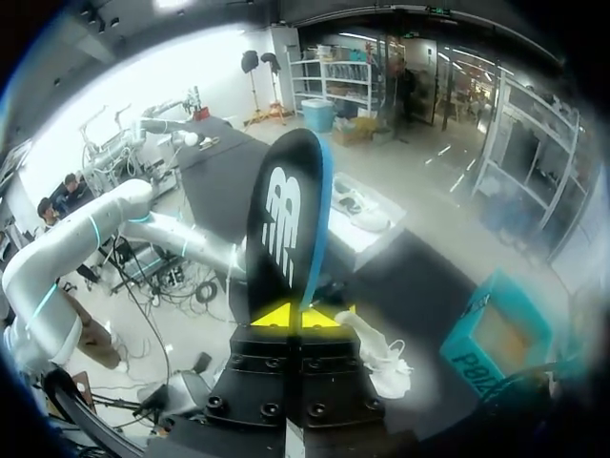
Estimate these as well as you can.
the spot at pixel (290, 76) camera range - 3.87 meters
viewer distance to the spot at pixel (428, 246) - 0.65 meters
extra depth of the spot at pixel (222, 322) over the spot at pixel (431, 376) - 0.93 meters
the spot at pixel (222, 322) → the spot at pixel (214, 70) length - 4.44 meters
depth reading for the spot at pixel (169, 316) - 1.31 meters
